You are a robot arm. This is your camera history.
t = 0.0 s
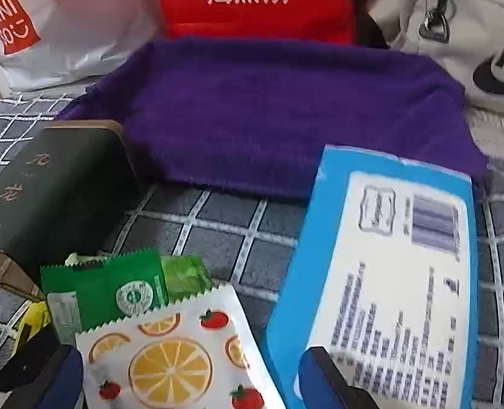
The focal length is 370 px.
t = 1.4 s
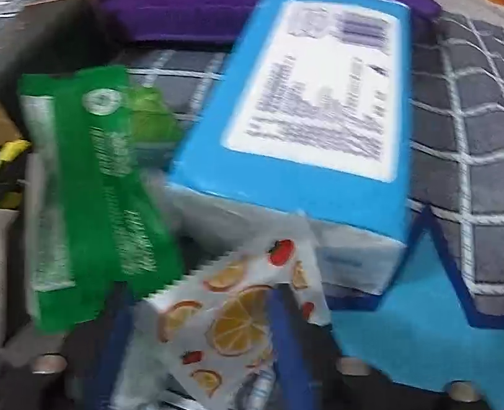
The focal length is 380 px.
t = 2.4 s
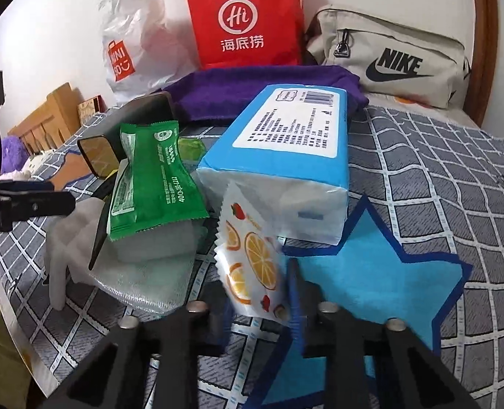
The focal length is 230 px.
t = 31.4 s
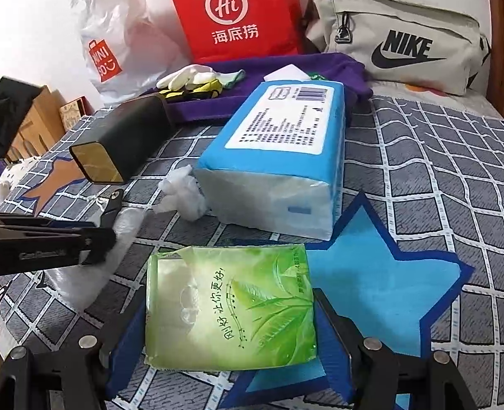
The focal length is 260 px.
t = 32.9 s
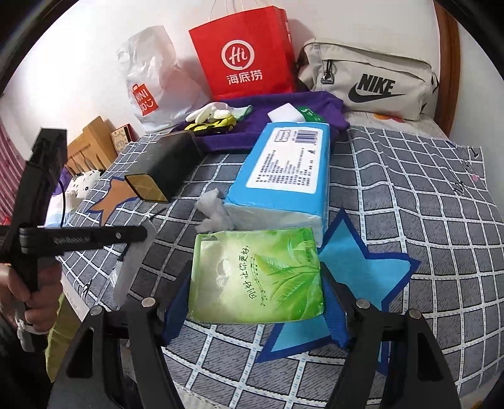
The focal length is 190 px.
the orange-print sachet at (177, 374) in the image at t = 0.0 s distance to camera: 11.2 cm
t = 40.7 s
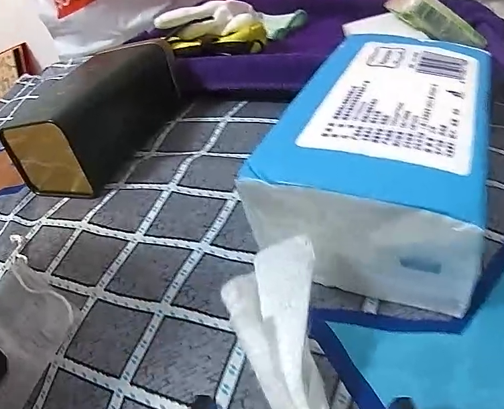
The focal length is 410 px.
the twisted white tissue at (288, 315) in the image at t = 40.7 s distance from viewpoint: 12.8 cm
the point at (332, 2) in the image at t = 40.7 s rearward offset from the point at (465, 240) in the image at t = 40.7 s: 30.7 cm
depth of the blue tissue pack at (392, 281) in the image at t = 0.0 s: 13.9 cm
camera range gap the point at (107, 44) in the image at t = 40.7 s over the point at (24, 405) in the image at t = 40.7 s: 37.0 cm
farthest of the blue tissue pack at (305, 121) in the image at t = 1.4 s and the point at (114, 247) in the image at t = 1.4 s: the blue tissue pack at (305, 121) in the image at t = 1.4 s
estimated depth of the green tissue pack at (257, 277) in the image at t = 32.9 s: 9.9 cm
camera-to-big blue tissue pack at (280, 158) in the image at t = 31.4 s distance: 15.0 cm
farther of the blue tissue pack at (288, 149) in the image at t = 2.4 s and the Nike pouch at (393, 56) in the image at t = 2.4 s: the Nike pouch
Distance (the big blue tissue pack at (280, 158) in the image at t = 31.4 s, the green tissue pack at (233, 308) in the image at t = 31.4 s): 9.0 cm
